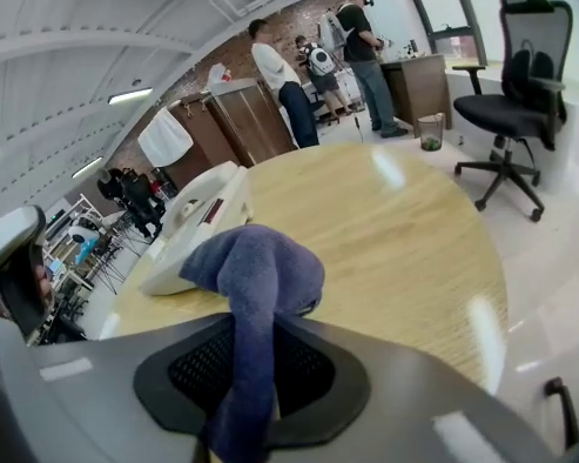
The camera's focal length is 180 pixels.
(1) In three-dimensional space, how far apart are pixel (136, 274) and pixel (406, 220)?
Solution: 48.0 cm
(2) So how far is pixel (266, 98) from pixel (112, 246)?
Solution: 464.4 cm
(3) Who's farther from the camera here, pixel (247, 131) or pixel (377, 280)?
Solution: pixel (247, 131)
(4) How far away from the viewer does pixel (266, 98) sit?
Solution: 134.1 cm
(5) In the actual world, pixel (247, 131) is how far from pixel (133, 216)?
Solution: 240.3 cm
(6) How far is pixel (133, 216) from where the picture was taken?
Solution: 206.8 cm
(7) Can you tell how far pixel (136, 274) is from the camera?
Solution: 30.1 cm
